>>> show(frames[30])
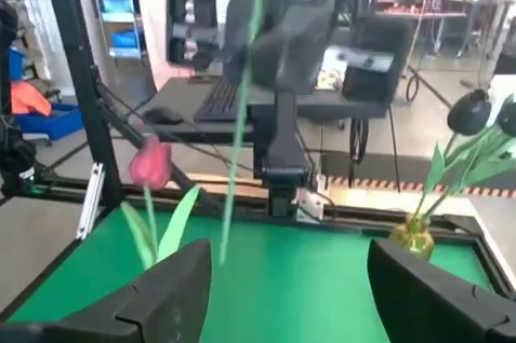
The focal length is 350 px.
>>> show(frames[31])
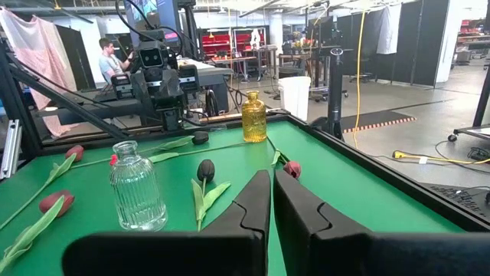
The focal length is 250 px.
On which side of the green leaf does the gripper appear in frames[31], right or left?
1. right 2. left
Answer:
1. right
